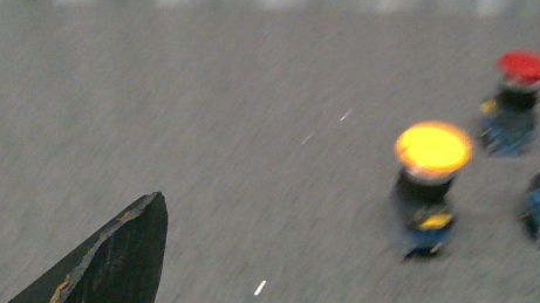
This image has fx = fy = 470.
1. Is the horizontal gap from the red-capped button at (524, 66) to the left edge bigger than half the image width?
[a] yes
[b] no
a
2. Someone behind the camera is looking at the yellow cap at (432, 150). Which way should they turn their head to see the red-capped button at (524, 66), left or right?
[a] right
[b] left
a
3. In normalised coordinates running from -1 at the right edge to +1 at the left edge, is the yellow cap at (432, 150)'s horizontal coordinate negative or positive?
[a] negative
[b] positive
a
